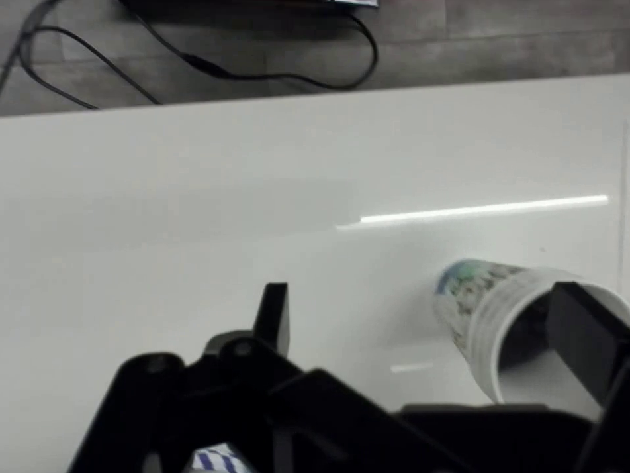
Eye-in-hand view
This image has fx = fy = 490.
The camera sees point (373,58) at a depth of 127.1 centimetres.
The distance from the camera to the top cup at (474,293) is 29.3 centimetres.
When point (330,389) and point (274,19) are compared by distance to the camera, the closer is point (330,389).
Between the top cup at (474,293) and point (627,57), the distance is 142.8 centimetres.
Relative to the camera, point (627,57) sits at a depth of 135.3 centimetres.
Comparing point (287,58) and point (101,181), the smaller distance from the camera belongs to point (101,181).
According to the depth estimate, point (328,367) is 38.8 centimetres from the camera.
